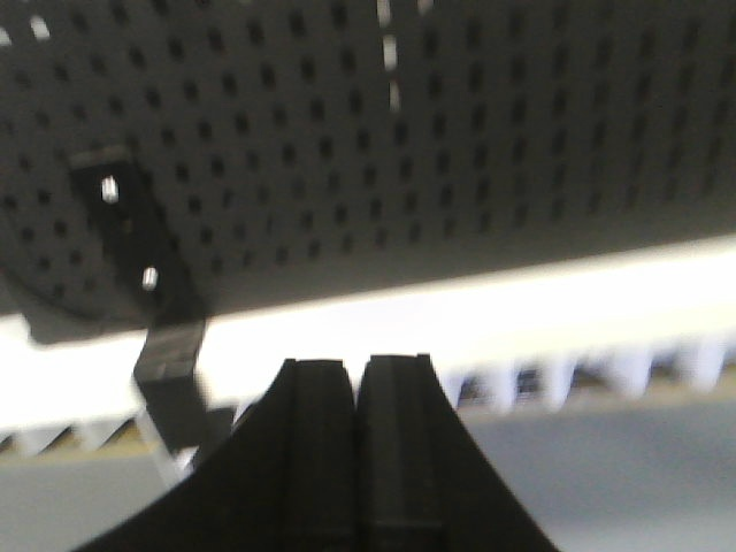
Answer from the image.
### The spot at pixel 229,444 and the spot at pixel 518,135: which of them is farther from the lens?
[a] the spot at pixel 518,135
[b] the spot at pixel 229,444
a

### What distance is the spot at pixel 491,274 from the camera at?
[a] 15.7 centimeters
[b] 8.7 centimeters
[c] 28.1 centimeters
c

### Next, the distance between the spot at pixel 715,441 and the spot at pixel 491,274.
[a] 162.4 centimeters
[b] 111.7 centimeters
b

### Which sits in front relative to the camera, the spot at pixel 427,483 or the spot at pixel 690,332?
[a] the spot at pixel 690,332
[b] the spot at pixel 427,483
b

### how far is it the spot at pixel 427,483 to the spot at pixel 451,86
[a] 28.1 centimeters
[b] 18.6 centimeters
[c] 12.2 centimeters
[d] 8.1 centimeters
b

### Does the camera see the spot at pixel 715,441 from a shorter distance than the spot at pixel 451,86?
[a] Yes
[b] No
b

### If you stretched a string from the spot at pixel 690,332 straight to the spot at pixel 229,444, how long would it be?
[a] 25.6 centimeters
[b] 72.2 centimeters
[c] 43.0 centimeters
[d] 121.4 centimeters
a

